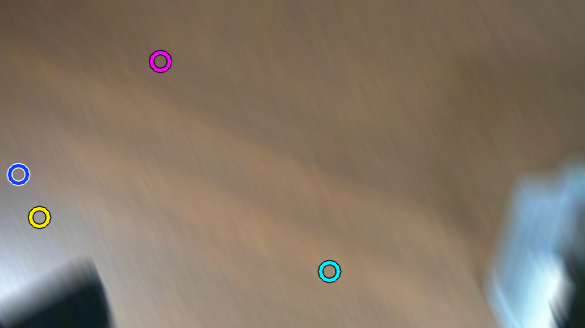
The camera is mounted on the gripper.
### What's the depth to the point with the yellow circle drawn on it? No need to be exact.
roughly 41 cm

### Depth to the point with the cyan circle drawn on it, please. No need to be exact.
roughly 39 cm

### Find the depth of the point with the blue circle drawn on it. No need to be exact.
roughly 41 cm

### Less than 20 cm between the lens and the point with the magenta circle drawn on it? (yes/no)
no

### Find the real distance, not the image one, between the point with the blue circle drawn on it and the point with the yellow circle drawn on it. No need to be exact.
roughly 4 cm

